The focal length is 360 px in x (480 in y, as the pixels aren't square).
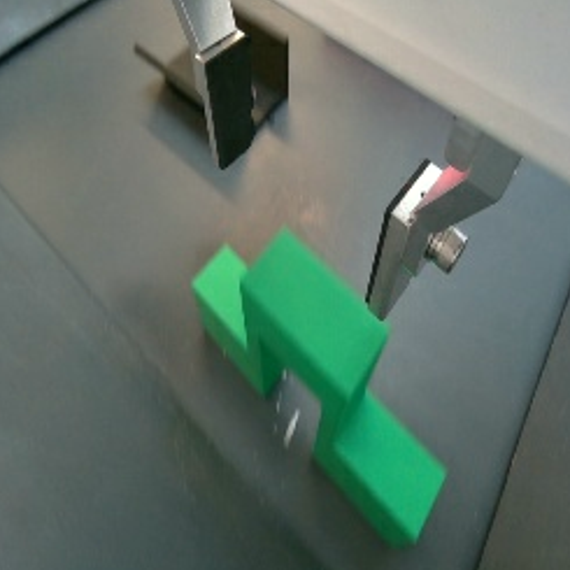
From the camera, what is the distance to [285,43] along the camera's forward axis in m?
0.325

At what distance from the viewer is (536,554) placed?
0.602 feet

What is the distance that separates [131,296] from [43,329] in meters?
0.066

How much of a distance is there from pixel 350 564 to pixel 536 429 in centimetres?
12.9

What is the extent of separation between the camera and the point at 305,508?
21.6 centimetres

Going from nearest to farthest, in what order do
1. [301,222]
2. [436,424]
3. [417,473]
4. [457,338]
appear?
[417,473] → [436,424] → [457,338] → [301,222]

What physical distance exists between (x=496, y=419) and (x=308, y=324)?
0.538ft

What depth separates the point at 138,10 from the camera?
43.0 centimetres

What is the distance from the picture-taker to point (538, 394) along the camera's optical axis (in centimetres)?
23.4

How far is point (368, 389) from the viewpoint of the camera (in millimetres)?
246

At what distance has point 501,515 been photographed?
0.205 m

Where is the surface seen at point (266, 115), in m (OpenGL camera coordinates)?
(-0.018, 0.122, -0.346)

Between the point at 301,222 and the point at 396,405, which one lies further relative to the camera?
the point at 301,222

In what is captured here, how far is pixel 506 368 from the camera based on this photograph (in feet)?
0.826

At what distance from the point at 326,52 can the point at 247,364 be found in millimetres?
292

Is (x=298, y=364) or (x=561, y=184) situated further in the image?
(x=561, y=184)

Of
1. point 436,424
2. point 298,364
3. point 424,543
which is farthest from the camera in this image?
point 436,424

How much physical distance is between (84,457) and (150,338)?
0.095 meters

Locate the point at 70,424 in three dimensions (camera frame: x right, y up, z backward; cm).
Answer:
(-10.8, -5.3, -18.1)

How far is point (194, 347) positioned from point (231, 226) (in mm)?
85

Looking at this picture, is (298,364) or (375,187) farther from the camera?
(375,187)

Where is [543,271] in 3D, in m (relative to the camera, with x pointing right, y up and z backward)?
(0.203, 0.008, -0.284)

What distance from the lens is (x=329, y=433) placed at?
0.591 ft
